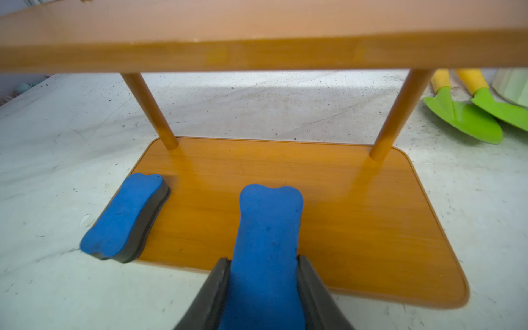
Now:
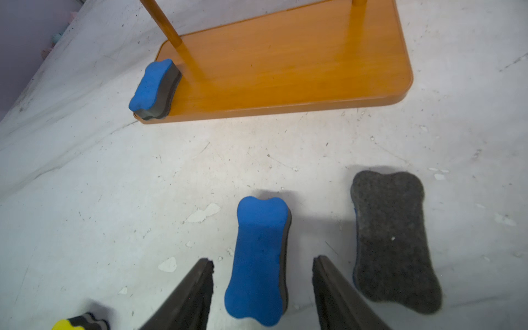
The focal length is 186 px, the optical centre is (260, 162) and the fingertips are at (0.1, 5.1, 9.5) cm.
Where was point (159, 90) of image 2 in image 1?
[136, 224]
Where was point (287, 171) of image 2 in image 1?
out of view
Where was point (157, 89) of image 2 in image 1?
[134, 223]
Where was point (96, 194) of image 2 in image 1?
out of view
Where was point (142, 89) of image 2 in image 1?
[110, 218]
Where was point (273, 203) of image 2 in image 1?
out of view
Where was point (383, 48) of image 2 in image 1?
[416, 224]
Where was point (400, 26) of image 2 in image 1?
[428, 201]
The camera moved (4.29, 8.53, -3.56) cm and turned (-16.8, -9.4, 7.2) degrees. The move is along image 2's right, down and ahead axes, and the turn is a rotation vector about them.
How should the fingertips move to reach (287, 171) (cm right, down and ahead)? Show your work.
In image 1: out of view, so can't triangulate
Estimated depth ~ 16.2 cm
Right of the camera = (x - centre x) * depth / focal length = (287 - 260) * 16.2 / 186 = 2.4 cm
Down from the camera = (y - centre y) * depth / focal length = (171 - 162) * 16.2 / 186 = 0.8 cm
From the fingertips = (right, down, depth) - fingertips = (2.4, 0.8, 16.2) - (0.1, 5.1, 9.5) = (2.3, -4.3, 6.7) cm
Would the fingertips close on that exact spot? no
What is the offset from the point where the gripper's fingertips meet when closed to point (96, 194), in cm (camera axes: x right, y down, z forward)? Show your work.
In image 1: out of view, so can't triangulate
Estimated depth ~ 21.8 cm
Right of the camera ~ -19.3 cm
Down from the camera ~ 3.6 cm
From the fingertips = (right, down, depth) - fingertips = (-19.3, 3.6, 21.8) - (0.1, 5.1, 9.5) = (-19.4, -1.5, 12.3) cm
Would the fingertips close on that exact spot? no
